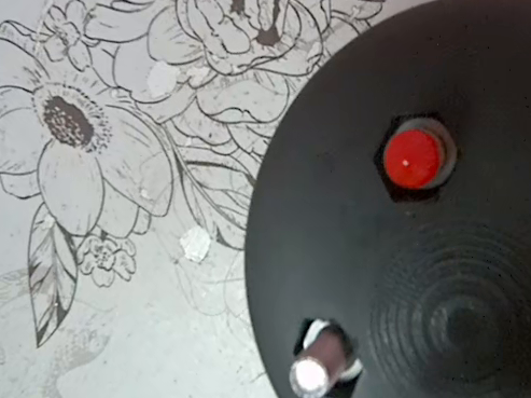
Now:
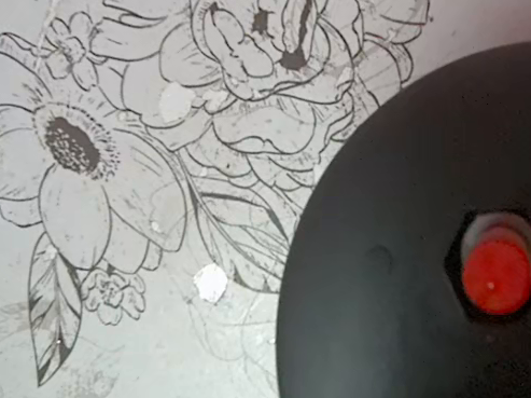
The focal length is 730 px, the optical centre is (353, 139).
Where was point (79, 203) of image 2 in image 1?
[74, 174]
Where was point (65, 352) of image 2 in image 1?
[62, 314]
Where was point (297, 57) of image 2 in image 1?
[272, 34]
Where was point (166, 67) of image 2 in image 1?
[153, 47]
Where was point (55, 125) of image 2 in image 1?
[52, 104]
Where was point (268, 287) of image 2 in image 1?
[248, 245]
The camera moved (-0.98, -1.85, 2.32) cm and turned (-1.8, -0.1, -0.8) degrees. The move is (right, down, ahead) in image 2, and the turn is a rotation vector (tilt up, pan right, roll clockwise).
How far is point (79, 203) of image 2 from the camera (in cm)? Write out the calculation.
Match in image 1: (74, 174)
Lens distortion: small
Without the rotation = (74, 174) rotated by (1.8, 0.1, 0.8) degrees = (75, 147)
Parallax in y = 147 - 203 = -56 px
Pixels from centre = 147 - 139 = 8 px
Depth = (focal length · move down - pixels from centre · move ahead) / parallax = (730 · (-1.85) - 8 · 2.32) / (-56) = (-1350.5 - 18.56) / (-56) = -1369.06 / (-56) = 24.4 cm
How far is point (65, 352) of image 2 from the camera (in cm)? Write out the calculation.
Match in image 1: (62, 314)
Lens distortion: small, but non-square pixels can throw off triangulation
Depth by eye ≈ 25.9 cm
